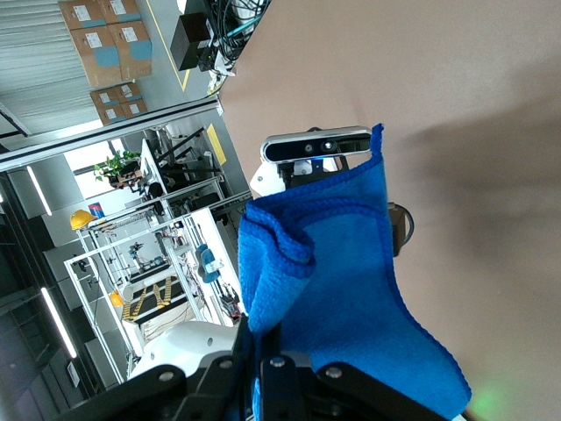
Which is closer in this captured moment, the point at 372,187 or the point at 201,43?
the point at 372,187

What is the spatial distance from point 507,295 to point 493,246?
0.081 metres

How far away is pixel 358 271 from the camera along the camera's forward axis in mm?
182

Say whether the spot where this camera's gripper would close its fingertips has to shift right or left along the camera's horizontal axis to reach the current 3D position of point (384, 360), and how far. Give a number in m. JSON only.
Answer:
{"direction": "right", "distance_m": 0.063}

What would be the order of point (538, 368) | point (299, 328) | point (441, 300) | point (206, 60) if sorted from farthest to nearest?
point (206, 60), point (441, 300), point (538, 368), point (299, 328)

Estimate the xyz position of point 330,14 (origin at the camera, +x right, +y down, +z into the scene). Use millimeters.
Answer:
(88, -359, 612)

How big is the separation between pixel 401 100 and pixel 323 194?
446 millimetres

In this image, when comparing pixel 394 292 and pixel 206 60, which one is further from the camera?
pixel 206 60

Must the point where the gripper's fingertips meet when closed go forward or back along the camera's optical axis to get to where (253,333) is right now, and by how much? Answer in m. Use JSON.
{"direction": "back", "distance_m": 0.022}

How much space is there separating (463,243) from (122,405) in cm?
55.8

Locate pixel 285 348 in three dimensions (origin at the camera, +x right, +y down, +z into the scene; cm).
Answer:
(0.1, 6.4, 15.9)

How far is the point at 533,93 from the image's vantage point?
0.383 meters

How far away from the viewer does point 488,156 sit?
17.91 inches

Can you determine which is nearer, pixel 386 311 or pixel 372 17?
pixel 386 311

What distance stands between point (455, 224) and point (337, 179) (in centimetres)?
44.6

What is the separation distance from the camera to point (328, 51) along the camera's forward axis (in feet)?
2.150

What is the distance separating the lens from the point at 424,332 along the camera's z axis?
18.3 centimetres

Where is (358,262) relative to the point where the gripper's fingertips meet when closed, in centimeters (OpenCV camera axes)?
(5.2, -3.3, 1.8)

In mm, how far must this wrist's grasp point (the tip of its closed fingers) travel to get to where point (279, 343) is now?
30

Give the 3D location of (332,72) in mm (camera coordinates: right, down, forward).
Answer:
(98, -274, 665)

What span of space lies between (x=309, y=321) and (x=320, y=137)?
21.1 cm

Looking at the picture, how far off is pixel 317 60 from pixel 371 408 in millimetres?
704

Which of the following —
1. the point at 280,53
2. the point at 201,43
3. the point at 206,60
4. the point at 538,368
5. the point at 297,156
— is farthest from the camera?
the point at 206,60

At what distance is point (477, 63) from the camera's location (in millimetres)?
424

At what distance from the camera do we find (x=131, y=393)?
10.1 cm

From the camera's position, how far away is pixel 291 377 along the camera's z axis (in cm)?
10.7

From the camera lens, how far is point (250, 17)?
0.860 metres
